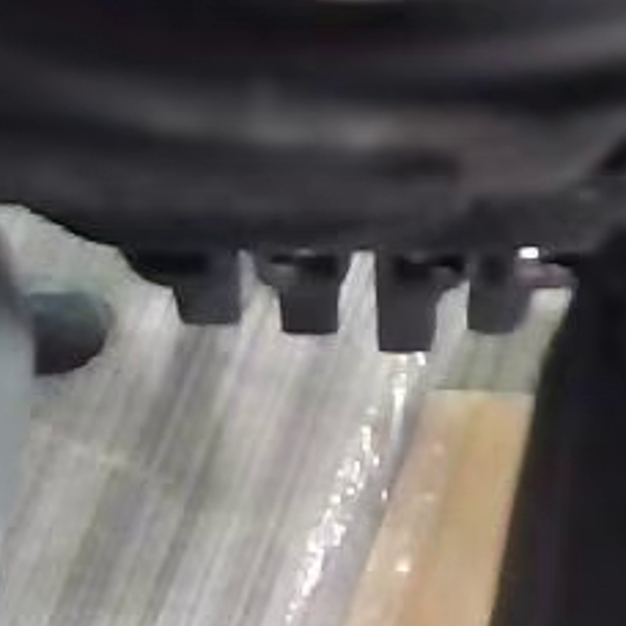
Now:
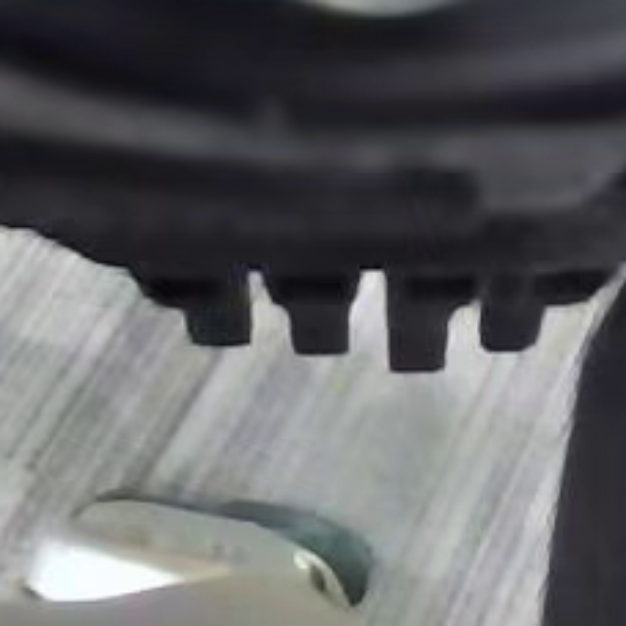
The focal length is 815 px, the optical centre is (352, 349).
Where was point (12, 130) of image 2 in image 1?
on the gripper
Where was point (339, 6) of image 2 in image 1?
moved
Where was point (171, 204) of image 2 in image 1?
on the gripper
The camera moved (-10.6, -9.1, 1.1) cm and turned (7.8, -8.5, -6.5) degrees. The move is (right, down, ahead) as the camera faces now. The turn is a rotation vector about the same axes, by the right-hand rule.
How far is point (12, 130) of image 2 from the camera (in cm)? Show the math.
In image 1: it moves with the camera, so can't triangulate
Estimated depth ≈ 5.7 cm
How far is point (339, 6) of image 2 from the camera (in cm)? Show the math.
In image 1: it moved, so can't triangulate
Estimated depth ≈ 4.8 cm
